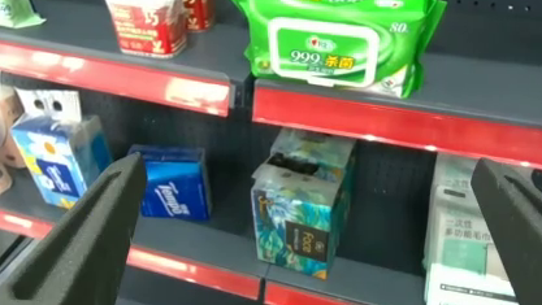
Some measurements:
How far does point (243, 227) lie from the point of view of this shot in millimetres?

824 millimeters.

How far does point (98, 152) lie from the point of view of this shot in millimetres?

804 millimeters.

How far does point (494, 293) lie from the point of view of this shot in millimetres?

651 millimeters.

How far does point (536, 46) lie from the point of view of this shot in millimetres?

572 millimeters.

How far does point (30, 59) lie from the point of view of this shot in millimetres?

568 millimeters.

